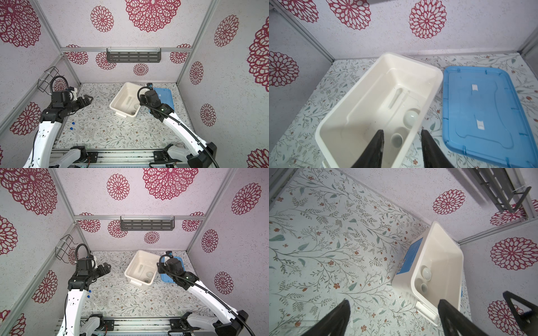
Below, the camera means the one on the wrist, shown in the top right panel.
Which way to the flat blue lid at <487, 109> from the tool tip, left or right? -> right
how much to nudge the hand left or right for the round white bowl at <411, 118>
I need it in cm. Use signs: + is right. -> 3.6
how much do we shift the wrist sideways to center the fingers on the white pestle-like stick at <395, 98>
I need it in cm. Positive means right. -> -2.8
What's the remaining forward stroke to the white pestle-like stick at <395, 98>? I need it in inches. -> 12.0
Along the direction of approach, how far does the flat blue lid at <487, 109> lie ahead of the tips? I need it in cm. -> 19.8
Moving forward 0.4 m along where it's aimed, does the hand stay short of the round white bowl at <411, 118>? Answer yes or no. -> no
